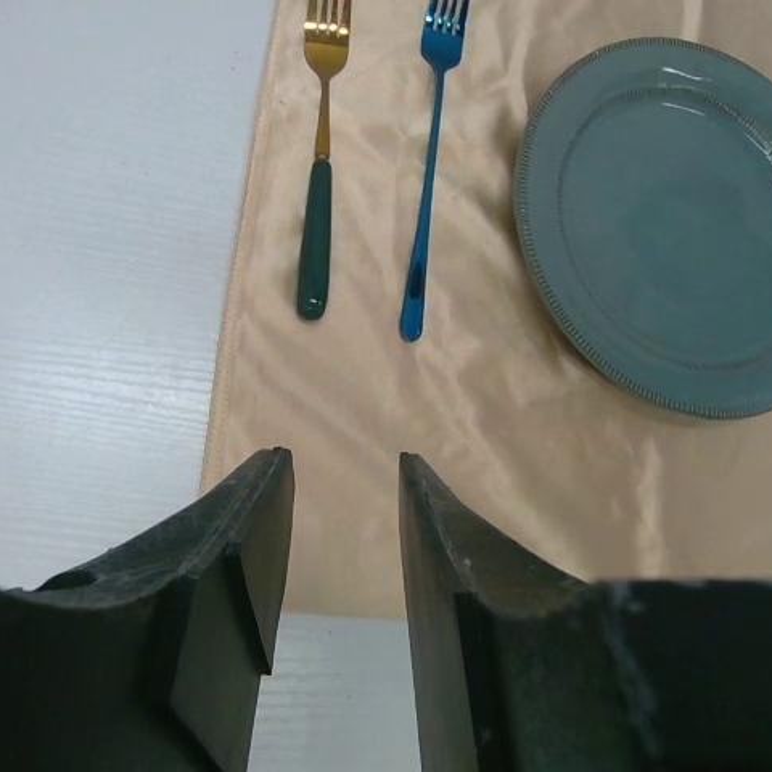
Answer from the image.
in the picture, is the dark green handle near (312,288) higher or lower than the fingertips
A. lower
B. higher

B

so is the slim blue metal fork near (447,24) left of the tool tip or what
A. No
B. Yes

A

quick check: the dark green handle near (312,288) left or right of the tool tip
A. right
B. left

B

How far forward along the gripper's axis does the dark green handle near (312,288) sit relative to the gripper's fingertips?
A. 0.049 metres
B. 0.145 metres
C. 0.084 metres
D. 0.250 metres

B

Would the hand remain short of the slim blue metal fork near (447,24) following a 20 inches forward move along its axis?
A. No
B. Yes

A

